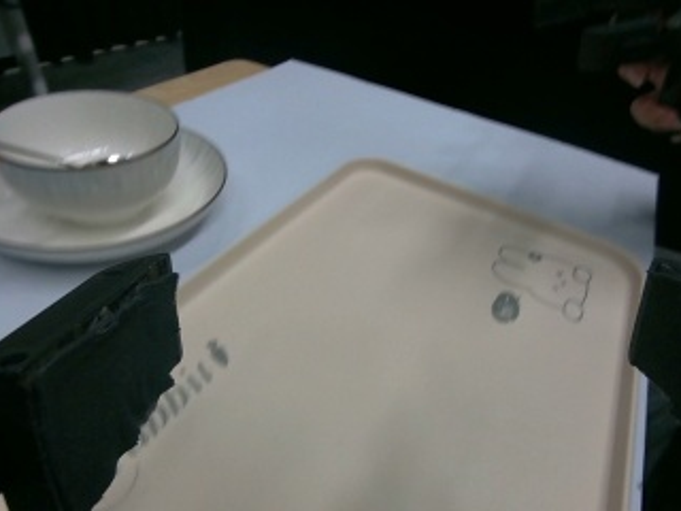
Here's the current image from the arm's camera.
<question>Distance of the surface at (405, 182) from the lens?</question>
<answer>Around 432 mm.</answer>
<question>If you measured from the camera, would the surface at (186, 26) or the surface at (143, 47) be closer?</question>
<answer>The surface at (186, 26).</answer>
<question>Give the pixel coordinates of the bowl.</question>
<answer>(79, 150)</answer>
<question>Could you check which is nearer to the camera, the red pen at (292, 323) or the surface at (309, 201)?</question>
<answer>Not in the image.</answer>
<question>Locate the tray and estimate the distance from the camera (millimeters).</question>
<answer>(390, 352), 278 mm</answer>
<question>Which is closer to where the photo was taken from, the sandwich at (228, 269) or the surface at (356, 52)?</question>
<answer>Not in the image.</answer>
